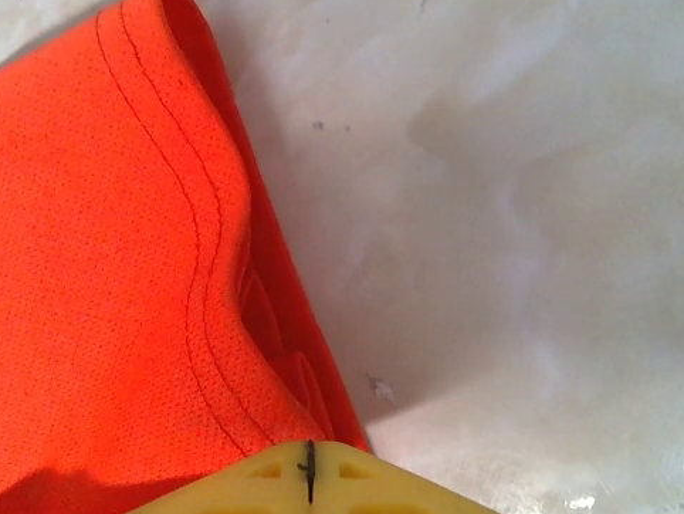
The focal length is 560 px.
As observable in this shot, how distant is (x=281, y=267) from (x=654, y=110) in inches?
3.10

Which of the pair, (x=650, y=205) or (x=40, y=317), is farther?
(x=40, y=317)

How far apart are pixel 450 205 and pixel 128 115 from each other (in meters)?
0.072

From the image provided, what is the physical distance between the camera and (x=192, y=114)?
11.5cm

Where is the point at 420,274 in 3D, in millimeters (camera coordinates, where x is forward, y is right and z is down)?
(120, 17, 4)

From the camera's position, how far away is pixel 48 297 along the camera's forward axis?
0.440 feet

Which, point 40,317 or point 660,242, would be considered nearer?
point 660,242

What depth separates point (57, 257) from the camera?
13.2 centimetres

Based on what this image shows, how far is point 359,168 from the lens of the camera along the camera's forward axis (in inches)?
4.77

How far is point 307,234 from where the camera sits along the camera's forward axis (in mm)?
126

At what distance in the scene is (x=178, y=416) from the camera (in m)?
0.117

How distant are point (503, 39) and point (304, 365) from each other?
7.8 centimetres

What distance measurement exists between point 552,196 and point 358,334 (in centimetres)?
4.9

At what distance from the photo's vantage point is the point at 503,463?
119mm

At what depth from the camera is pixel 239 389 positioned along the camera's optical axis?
113mm

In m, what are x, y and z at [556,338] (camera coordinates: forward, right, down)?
(0.114, 0.043, 0.016)

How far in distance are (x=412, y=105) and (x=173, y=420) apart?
84 mm

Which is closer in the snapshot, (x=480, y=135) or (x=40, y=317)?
(x=480, y=135)

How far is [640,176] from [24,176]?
13.4 centimetres

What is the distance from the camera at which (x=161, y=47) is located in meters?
0.114

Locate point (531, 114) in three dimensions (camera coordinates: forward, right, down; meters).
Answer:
(0.111, 0.037, -0.028)
